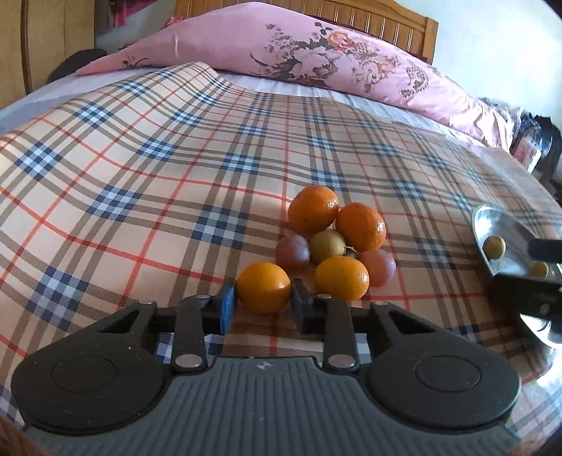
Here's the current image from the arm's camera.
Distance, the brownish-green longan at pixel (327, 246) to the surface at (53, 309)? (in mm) About 196 mm.
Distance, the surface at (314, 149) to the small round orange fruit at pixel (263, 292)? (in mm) About 255 mm.
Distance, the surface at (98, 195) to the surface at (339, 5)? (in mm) About 2008 mm.
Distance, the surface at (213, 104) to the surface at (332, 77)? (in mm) About 406 mm.
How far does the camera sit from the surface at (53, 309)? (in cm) About 12.1 cm.
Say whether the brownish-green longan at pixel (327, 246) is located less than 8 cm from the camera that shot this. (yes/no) No.
